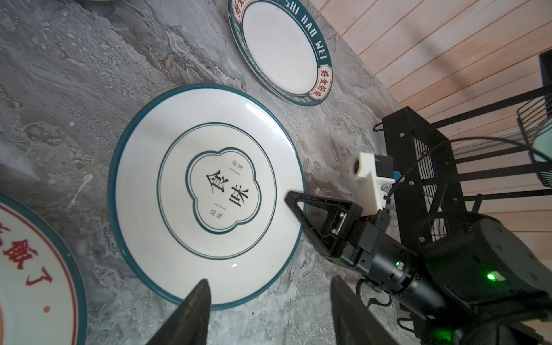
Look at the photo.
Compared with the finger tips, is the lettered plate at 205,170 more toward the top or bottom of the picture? Top.
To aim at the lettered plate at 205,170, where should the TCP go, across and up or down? Left 2.5 inches, up 0.2 inches.
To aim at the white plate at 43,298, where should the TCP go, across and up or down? Left 5.6 inches, down 1.2 inches.
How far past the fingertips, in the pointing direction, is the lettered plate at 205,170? ~4.8 inches.
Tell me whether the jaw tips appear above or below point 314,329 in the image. Above.
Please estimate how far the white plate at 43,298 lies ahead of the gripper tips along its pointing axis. ~0.7 inches.
